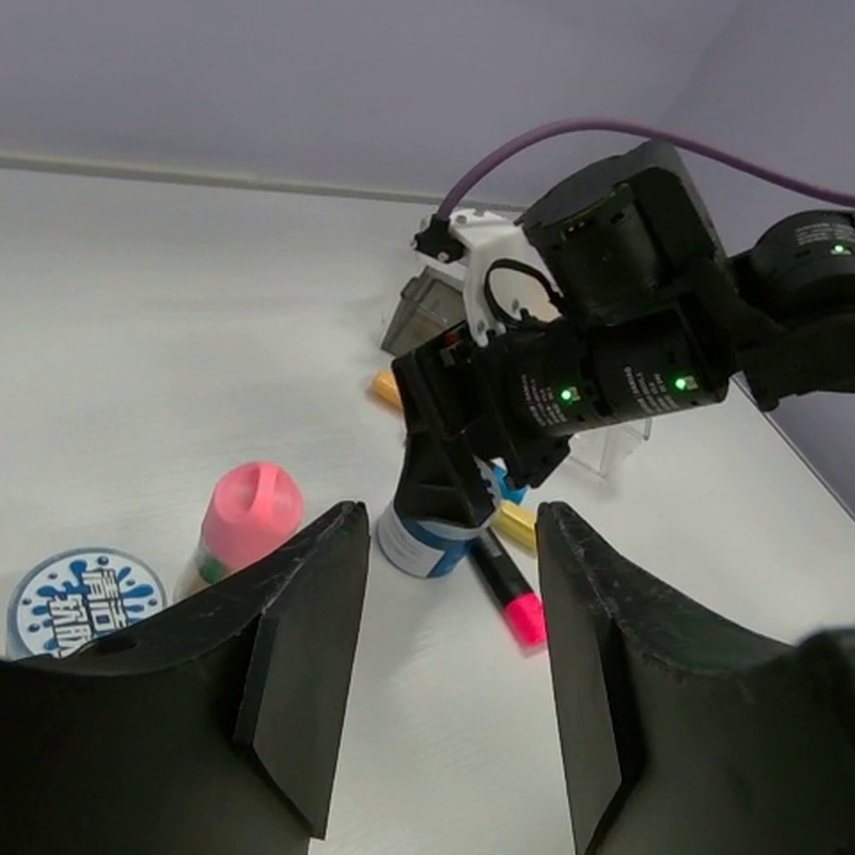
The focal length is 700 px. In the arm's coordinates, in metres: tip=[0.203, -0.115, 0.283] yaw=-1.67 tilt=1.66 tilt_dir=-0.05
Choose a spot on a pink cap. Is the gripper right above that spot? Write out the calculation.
Pink cap: at (252, 517)
Where the gripper would land: (222, 847)
Gap right in the image: about -0.033 m (measured parallel to the ground, though from here the point appears right of the landing spot)
Gap up in the image: about 0.097 m
Image right, in the arm's axes = (cos(yaw), sin(yaw)) = (cos(-1.67), sin(-1.67)) = (-0.099, -0.995)
Image up, in the arm's axes = (-sin(yaw), cos(yaw)) = (0.995, -0.099)
Move = gap right * image right + gap up * image up = -0.033 * (-0.099, -0.995) + 0.097 * (0.995, -0.099) = (0.100, 0.023) m
Target = tip + move = (0.203, -0.115) + (0.100, 0.023) = (0.303, -0.092) m
Length of the move = sqrt(0.100^2 + 0.023^2) = 0.103 m
Lined up (within 0.02 m)? 0.103 >= 0.02, so no
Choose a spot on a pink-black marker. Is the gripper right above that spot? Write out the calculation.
Pink-black marker: at (521, 606)
Where the gripper would land: (222, 847)
Gap right in the image: about 0.161 m
Gap up in the image: about 0.165 m
Image right, in the arm's axes = (cos(yaw), sin(yaw)) = (cos(-1.67), sin(-1.67)) = (-0.099, -0.995)
Image up, in the arm's axes = (-sin(yaw), cos(yaw)) = (0.995, -0.099)
Move = gap right * image right + gap up * image up = 0.161 * (-0.099, -0.995) + 0.165 * (0.995, -0.099) = (0.148, -0.177) m
Target = tip + move = (0.203, -0.115) + (0.148, -0.177) = (0.351, -0.292) m
Length of the move = sqrt(0.148^2 + (-0.177)^2) = 0.231 m
Lined up (within 0.02 m)? 0.231 >= 0.02, so no
